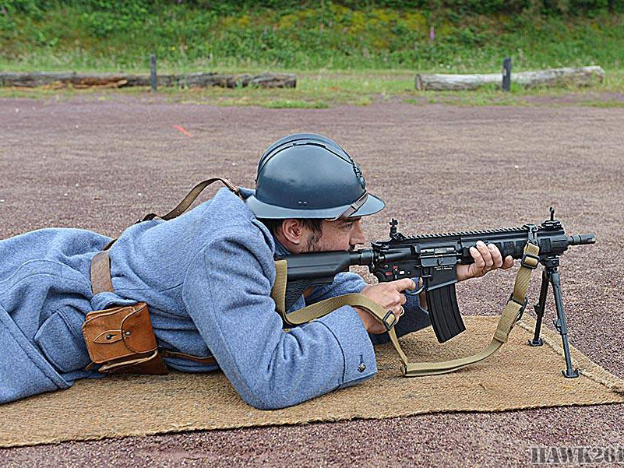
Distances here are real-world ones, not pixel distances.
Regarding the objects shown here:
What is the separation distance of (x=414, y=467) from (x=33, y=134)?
459 inches

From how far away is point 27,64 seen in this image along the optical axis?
2783cm

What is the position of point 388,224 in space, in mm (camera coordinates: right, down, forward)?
(649, -79, 7521)

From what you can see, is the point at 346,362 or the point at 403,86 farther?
the point at 403,86

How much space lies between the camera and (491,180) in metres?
9.86

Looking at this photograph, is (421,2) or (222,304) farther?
(421,2)

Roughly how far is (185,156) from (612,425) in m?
8.73

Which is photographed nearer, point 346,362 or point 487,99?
point 346,362

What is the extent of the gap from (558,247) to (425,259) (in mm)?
601

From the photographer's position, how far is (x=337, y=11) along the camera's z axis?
1395 inches

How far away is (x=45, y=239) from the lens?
12.9 ft

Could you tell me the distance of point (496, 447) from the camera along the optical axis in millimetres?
3258

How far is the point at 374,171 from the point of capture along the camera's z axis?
10430 mm

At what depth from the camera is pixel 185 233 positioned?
353 centimetres

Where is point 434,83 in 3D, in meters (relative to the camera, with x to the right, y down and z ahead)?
(2.96, -3.63, 21.36)

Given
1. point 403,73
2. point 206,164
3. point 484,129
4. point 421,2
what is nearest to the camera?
point 206,164

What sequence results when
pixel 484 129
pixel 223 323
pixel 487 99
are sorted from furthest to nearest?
pixel 487 99 > pixel 484 129 > pixel 223 323

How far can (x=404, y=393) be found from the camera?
369 centimetres

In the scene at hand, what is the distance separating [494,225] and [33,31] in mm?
27912

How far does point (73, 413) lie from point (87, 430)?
0.57ft

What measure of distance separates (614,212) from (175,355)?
5506 mm

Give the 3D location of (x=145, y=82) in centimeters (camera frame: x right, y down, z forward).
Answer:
(-408, -372, 2173)

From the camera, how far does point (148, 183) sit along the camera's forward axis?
9.57 metres
